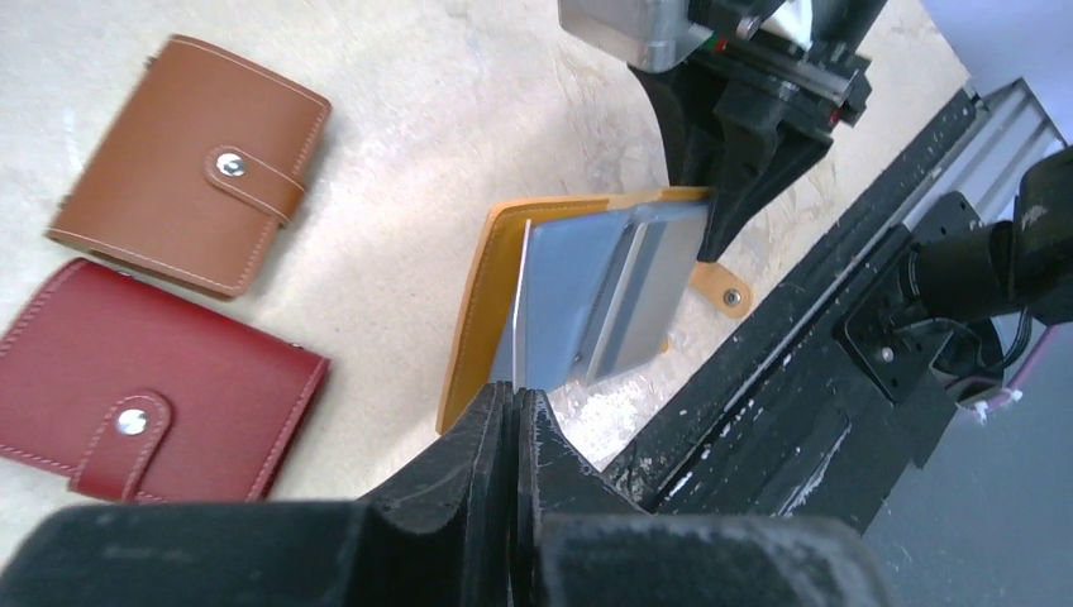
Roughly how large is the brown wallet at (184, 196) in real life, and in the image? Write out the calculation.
Actual size ≈ 10.5 cm
Opposite edges: (145, 269), (257, 64)
Size in the image = √((257 − 145)² + (269 − 64)²) = 234 px
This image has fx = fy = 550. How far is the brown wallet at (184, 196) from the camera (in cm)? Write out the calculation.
Distance from the camera = focal length × actual size ÷ size in the image = 550 × 10.5 ÷ 234 = 24.7 cm
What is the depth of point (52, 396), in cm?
19.6
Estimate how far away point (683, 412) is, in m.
0.331
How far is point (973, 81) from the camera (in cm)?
55.3
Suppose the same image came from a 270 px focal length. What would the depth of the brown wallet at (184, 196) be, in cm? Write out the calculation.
Distance from the camera = focal length × actual size ÷ size in the image = 270 × 10.5 ÷ 234 = 12.1 cm
